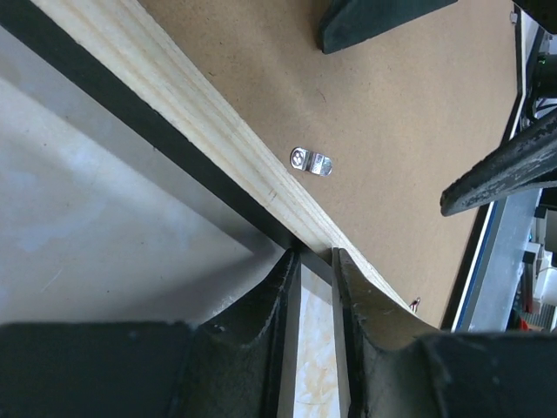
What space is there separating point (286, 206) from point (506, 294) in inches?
30.46

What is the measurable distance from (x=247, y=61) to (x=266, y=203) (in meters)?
0.042

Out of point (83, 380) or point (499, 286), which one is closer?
point (83, 380)

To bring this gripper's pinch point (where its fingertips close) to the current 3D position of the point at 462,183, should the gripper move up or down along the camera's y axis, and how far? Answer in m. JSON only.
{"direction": "up", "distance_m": 0.026}

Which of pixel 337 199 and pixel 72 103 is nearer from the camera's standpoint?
pixel 72 103

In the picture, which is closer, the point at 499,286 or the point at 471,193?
the point at 471,193

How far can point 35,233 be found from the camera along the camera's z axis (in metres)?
0.089

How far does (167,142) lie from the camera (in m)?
0.098

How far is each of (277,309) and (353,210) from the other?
9.3 cm

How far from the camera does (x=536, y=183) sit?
0.102 meters

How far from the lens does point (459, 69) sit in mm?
251

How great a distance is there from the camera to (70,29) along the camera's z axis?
70 mm

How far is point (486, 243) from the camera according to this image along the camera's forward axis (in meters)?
0.465

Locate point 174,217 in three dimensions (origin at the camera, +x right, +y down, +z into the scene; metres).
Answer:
(-0.030, 0.002, 0.115)

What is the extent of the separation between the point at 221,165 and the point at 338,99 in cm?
7.2

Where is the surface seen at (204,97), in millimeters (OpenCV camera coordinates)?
(-17, -26, 91)

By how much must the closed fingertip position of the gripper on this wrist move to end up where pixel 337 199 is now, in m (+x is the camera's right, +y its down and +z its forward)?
(0.011, -0.023, 0.017)

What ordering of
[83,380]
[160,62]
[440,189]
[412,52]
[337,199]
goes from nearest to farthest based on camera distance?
[83,380] < [160,62] < [337,199] < [412,52] < [440,189]

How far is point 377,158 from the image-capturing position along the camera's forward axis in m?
0.186

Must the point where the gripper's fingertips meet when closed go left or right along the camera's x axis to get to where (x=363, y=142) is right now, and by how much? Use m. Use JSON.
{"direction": "right", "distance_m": 0.024}

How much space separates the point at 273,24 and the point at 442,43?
5.96 inches

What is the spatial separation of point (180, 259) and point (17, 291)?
1.63 inches

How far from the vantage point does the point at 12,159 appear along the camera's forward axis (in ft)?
0.272

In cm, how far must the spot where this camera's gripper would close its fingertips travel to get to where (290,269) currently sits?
2.6

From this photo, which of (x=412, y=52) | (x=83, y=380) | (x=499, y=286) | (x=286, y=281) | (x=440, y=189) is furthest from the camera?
(x=499, y=286)

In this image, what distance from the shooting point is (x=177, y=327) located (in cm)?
4.1

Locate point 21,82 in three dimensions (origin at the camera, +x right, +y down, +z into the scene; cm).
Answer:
(-5.2, -2.6, 8.2)
